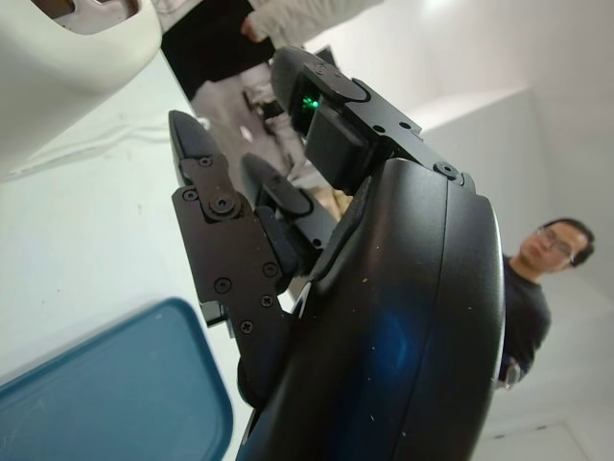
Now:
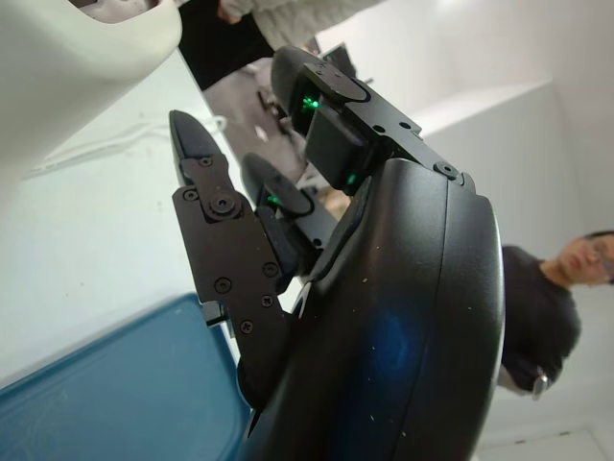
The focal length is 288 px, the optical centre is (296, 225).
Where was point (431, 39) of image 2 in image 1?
[414, 44]
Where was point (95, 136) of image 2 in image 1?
[73, 138]
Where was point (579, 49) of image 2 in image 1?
[556, 57]
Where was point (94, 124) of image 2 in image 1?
[72, 125]
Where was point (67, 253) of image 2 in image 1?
[43, 258]
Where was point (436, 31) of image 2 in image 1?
[420, 36]
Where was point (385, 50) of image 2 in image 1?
[369, 53]
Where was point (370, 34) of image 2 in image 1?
[355, 37]
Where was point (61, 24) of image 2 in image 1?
[37, 38]
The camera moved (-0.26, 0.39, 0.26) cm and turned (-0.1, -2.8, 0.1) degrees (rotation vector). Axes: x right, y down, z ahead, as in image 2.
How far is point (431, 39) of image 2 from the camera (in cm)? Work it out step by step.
In image 1: (414, 44)
Lens distortion: small
Corrected for the turn = (414, 44) rotated by (0.1, 2.8, -0.1) degrees = (431, 39)
Shift in x = 431 − 431 = 0 px, too small to triangulate
Estimated depth ≈ 273.8 cm
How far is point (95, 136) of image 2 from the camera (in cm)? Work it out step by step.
In image 1: (73, 138)
Lens distortion: small
Corrected for the turn = (73, 138) rotated by (0.1, 2.8, -0.1) degrees = (94, 141)
Shift in y = 141 − 136 = 5 px, too small to triangulate
Estimated depth ≈ 28.0 cm
